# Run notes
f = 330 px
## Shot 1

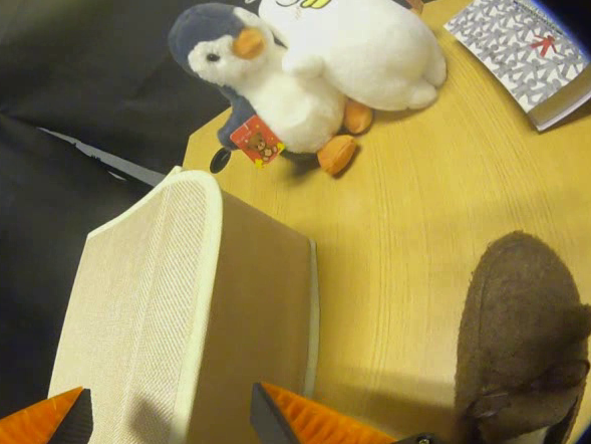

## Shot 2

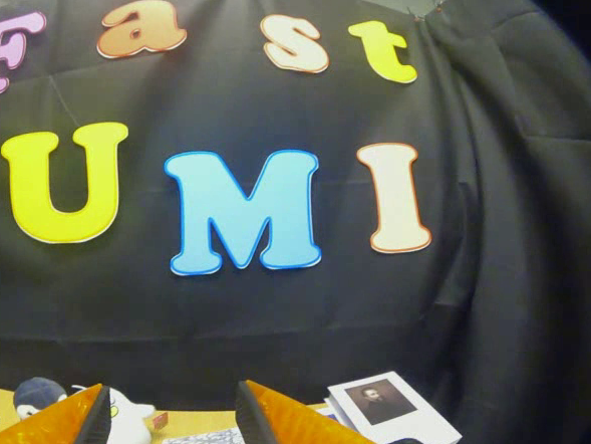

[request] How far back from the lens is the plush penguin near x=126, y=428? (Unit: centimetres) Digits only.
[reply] 39.8
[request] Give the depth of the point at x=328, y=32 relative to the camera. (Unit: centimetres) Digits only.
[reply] 81.7
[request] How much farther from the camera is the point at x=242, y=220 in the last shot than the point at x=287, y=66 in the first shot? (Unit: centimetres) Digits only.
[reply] 45.0
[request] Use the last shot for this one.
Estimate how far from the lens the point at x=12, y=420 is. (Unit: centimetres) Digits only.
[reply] 39.4
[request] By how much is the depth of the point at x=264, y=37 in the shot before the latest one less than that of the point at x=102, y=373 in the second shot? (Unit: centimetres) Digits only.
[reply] 36.5
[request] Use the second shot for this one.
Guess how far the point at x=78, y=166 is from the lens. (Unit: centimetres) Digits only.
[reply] 64.1
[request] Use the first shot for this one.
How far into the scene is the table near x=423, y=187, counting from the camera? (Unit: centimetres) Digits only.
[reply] 29.2
